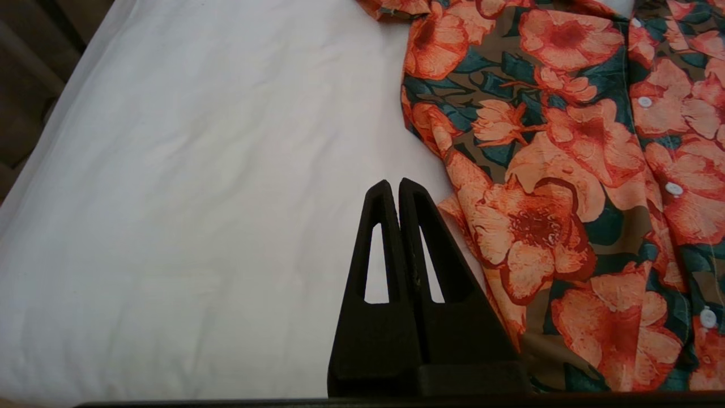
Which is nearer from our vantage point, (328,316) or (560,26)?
(328,316)

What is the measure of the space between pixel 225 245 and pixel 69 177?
159 millimetres

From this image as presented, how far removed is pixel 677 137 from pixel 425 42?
258 mm

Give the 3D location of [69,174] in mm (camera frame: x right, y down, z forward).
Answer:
(-255, -30, 319)

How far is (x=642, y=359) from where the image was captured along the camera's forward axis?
24.6 cm

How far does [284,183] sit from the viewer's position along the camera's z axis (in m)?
0.32

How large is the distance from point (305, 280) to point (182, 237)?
107 mm

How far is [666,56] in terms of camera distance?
373 millimetres

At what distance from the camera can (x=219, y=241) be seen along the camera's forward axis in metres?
0.29

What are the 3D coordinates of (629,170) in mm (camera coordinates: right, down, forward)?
(230, -32, 309)

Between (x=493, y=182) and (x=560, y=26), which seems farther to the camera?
(x=560, y=26)

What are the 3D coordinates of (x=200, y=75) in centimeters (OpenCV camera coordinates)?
(-16.4, -13.7, 37.6)

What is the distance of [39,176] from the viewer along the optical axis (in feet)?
1.04

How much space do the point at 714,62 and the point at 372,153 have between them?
0.37 metres

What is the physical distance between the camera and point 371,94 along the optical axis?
366 millimetres

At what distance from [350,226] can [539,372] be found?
0.17 metres

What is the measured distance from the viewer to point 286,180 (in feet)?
1.04

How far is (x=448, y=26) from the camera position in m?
0.41

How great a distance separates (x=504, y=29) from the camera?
1.339 feet

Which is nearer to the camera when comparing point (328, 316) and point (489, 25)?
point (328, 316)

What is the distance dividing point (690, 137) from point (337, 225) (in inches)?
13.13
